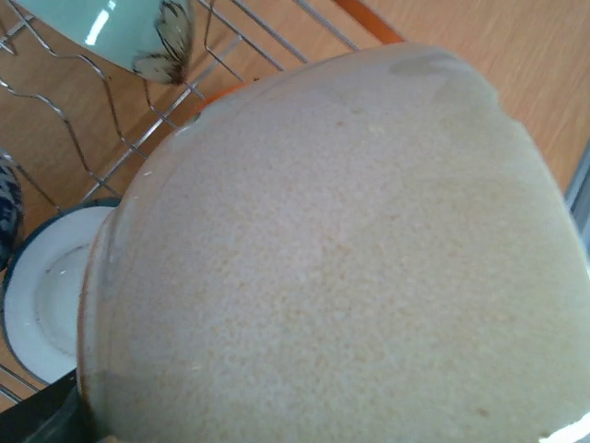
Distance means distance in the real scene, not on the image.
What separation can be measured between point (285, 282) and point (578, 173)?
40.5 cm

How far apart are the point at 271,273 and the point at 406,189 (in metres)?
0.029

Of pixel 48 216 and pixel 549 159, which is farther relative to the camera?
pixel 549 159

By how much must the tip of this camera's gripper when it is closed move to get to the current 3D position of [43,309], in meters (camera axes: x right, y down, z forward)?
(-0.120, 0.010, 0.076)

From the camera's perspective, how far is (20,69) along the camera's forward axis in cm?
26.1

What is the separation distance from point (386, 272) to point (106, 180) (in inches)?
9.85

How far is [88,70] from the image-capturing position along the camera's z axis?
0.270 m

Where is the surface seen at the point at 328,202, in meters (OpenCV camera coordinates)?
(0.007, -0.003, 0.066)

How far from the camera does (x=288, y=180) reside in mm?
68

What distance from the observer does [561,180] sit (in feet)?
1.136

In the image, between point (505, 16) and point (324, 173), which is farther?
point (505, 16)

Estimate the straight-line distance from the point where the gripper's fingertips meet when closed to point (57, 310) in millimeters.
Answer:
136

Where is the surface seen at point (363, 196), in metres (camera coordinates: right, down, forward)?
(0.013, -0.004, 0.066)

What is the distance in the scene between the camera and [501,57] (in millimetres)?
349

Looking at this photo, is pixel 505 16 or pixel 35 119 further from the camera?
pixel 505 16

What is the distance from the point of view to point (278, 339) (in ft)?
0.191

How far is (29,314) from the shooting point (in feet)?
0.562

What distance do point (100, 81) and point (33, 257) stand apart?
0.158 m

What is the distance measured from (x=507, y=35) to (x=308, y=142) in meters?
0.390

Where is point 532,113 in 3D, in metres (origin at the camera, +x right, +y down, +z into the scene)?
(0.235, -0.102, 0.349)

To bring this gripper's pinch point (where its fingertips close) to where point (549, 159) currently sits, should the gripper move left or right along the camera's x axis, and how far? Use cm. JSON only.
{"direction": "right", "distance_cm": 24.9}

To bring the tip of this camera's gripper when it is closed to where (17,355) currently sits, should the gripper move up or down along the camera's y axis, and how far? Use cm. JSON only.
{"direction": "down", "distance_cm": 2.9}

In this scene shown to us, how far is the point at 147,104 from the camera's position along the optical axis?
0.906 ft

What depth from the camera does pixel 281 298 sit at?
6.1 cm

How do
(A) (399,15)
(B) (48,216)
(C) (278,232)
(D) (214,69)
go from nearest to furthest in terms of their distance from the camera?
1. (C) (278,232)
2. (B) (48,216)
3. (D) (214,69)
4. (A) (399,15)

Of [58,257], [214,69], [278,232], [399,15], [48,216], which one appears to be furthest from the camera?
[399,15]
